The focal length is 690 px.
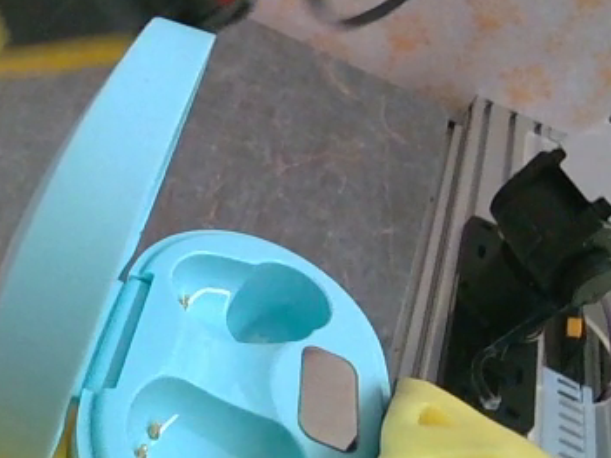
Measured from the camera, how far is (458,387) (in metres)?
0.506

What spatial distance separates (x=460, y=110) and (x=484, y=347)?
1.206ft

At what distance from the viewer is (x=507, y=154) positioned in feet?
2.439

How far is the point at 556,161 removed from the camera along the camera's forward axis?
473 millimetres

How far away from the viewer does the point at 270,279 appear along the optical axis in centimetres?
10.9

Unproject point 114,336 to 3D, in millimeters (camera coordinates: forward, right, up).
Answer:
(83, -24, -13)

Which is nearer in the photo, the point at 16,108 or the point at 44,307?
the point at 44,307

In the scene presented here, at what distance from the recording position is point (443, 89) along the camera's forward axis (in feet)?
2.657

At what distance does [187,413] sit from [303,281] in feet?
0.106

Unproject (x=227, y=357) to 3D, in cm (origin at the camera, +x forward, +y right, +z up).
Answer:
(8.9, -1.0, -1.6)

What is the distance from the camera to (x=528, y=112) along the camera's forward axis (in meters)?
0.803

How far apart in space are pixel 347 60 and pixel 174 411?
0.767 metres

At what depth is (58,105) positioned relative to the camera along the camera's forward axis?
21.97 inches

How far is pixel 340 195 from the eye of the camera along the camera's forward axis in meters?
0.607

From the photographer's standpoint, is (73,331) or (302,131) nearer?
(73,331)

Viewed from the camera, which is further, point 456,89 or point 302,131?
point 456,89

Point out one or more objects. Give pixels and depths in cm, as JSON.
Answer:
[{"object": "light blue charging case", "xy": [256, 424], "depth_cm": 8.3}]

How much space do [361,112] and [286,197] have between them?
16.9 cm
